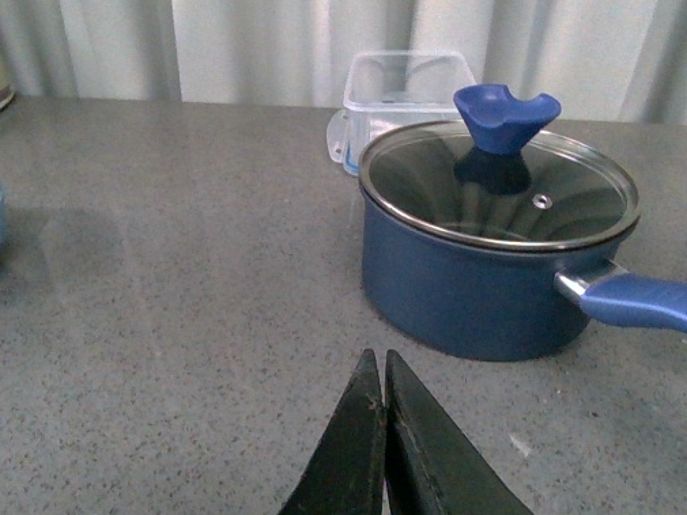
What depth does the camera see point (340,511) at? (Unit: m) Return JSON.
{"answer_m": 0.063}
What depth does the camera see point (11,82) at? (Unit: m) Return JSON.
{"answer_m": 0.726}
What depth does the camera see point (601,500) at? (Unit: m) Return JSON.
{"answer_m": 0.265}
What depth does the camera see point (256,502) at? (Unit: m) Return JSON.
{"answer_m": 0.256}
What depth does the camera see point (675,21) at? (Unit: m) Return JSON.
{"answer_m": 0.648}
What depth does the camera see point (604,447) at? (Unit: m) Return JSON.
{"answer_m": 0.290}
